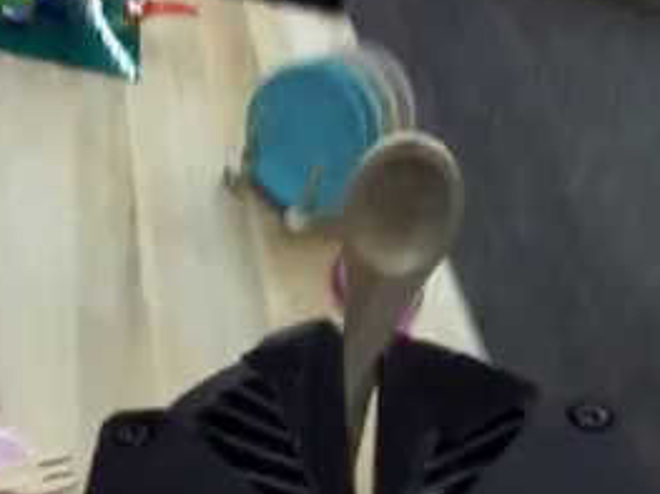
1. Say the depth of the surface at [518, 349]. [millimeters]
2123
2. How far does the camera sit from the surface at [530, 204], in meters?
2.579
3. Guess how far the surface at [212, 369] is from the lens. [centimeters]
61.7
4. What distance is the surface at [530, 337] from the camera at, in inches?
85.2
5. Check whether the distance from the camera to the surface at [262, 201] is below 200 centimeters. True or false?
true
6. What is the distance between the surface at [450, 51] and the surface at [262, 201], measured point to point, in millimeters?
2422
